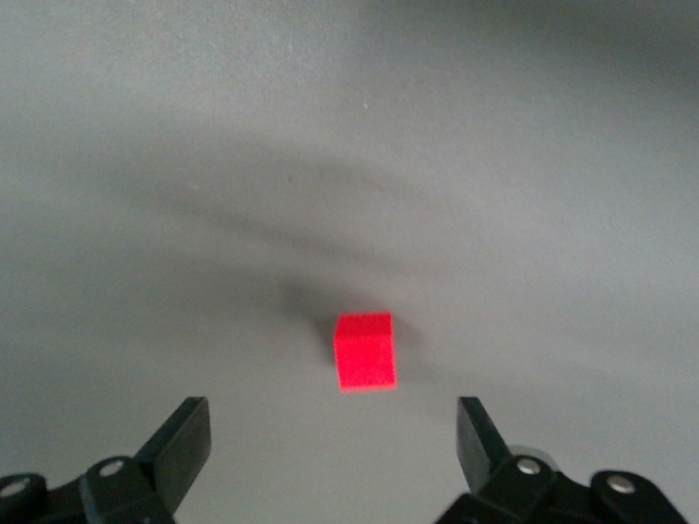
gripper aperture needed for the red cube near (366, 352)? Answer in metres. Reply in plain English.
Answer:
Edge to edge, the red cube near (366, 352) spans 0.036 m.
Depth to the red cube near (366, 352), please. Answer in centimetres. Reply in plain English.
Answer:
The estimated depth of the red cube near (366, 352) from the camera is 25.2 cm.
